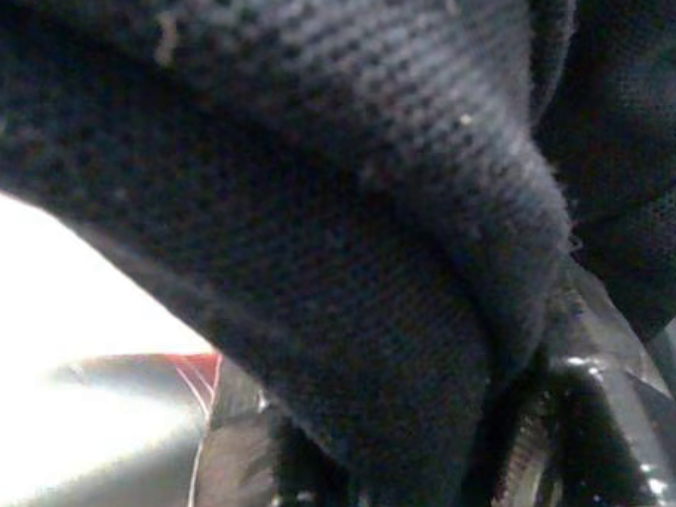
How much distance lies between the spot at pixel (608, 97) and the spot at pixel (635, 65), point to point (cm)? Best guess: 0.5 centimetres.
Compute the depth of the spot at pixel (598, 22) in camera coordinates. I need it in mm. 65 millimetres.
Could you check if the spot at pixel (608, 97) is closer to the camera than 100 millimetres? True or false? true
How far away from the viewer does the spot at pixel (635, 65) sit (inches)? Estimated at 2.7 inches.
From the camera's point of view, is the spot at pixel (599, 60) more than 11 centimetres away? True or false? false
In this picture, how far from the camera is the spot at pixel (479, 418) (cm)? I'd say 6.2 centimetres.
